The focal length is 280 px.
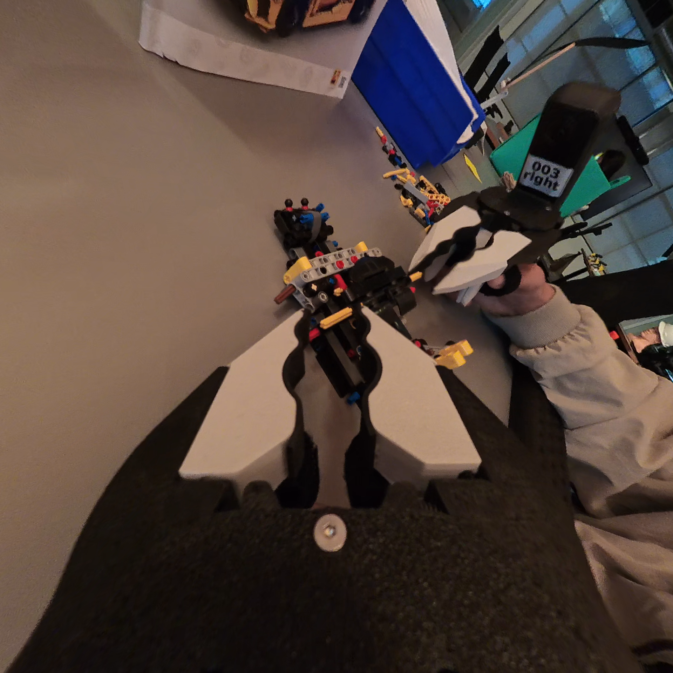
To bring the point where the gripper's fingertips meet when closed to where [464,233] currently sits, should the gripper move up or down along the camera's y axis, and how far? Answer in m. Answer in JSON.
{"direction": "up", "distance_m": 0.077}

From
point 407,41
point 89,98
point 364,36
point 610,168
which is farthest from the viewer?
point 610,168

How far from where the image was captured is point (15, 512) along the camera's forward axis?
0.084 m

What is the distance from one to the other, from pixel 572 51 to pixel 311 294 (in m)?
7.471

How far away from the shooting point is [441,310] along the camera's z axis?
0.328 m

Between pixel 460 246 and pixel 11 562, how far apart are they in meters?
0.324

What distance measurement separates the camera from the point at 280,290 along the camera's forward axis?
0.601 feet

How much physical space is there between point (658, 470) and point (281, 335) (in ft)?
1.579

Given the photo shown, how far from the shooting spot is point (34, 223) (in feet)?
0.373

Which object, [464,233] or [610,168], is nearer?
[464,233]

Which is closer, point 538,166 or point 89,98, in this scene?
point 89,98

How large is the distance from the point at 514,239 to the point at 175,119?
0.266 meters

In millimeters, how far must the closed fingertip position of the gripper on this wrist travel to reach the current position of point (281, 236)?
86

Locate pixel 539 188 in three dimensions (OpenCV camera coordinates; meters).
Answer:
(0.188, -0.137, 0.261)

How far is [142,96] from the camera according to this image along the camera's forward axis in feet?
0.565

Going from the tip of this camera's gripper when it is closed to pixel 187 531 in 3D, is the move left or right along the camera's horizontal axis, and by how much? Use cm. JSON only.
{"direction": "left", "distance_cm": 2.6}

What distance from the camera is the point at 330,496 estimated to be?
0.492ft

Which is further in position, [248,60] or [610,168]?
[610,168]

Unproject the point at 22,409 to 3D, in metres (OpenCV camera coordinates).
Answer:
(-0.103, 0.024, 0.093)

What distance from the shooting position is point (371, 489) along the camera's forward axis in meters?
0.166

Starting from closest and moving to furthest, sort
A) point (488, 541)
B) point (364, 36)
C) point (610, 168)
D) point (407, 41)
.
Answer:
point (488, 541) < point (364, 36) < point (407, 41) < point (610, 168)

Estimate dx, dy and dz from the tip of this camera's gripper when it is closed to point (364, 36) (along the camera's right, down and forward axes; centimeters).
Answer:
(3.2, -33.2, 17.3)

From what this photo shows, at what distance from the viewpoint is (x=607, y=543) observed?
1.012 ft

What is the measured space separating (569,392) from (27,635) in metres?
0.486

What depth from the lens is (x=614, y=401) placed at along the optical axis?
0.347 metres

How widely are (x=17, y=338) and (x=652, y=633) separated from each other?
47.1 cm

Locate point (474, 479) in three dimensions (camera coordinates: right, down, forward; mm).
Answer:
(30, 32, 62)
